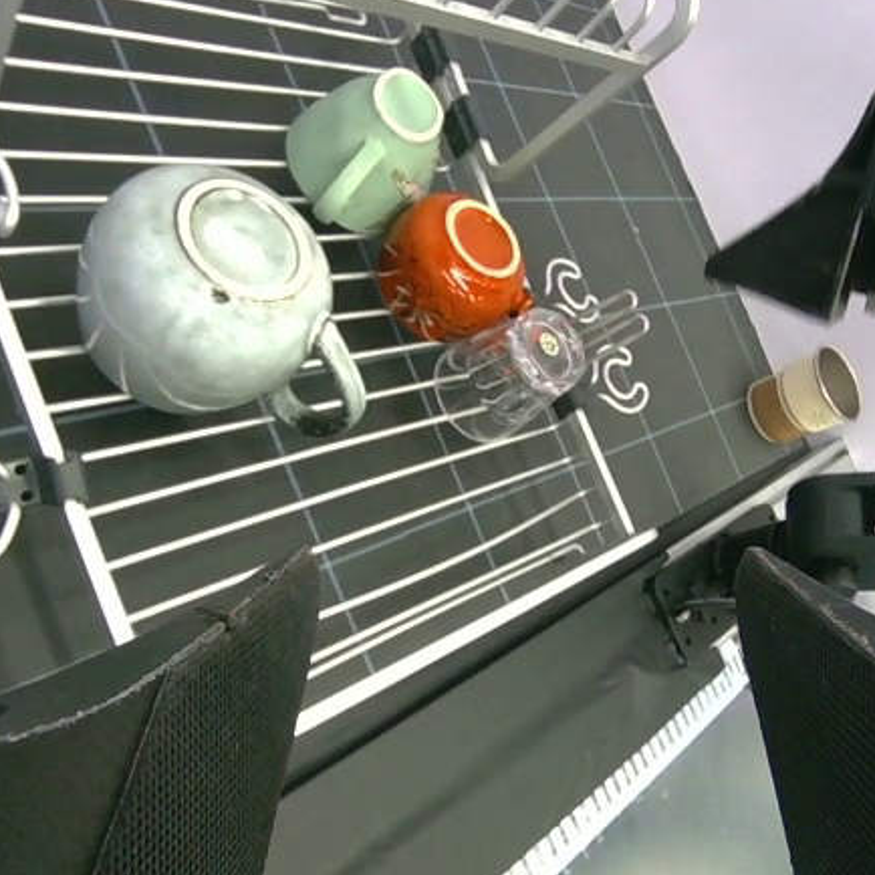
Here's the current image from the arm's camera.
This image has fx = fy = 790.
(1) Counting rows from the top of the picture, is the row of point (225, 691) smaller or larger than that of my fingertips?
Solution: larger
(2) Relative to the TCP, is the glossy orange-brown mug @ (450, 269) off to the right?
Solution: no
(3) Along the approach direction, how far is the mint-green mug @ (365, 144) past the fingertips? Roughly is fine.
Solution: approx. 0.32 meters
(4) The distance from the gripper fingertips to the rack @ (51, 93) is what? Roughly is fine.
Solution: approx. 0.42 meters
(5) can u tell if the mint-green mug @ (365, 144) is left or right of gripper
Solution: left
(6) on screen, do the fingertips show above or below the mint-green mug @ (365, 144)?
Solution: below
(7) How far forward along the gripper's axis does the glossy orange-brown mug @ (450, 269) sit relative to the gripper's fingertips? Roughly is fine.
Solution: approx. 0.27 meters
